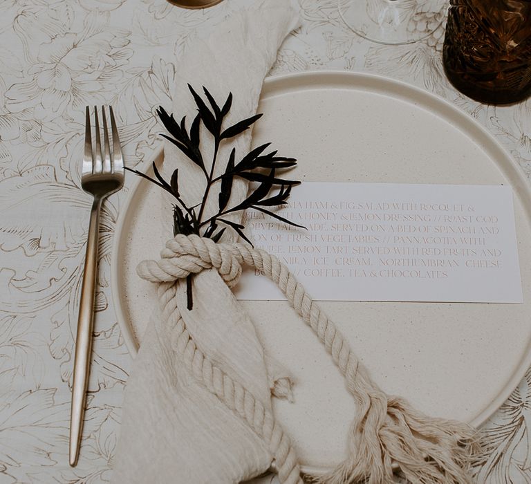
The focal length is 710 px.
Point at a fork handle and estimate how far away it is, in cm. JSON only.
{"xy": [84, 334], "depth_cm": 40.2}
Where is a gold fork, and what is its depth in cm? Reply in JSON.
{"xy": [99, 189], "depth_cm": 44.7}
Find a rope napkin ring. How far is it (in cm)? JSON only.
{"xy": [375, 408], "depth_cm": 37.0}
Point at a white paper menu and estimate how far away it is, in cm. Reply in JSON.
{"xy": [391, 244], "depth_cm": 42.1}
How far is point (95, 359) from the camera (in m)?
0.41
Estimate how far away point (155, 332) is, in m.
0.38
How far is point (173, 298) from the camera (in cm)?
39.1
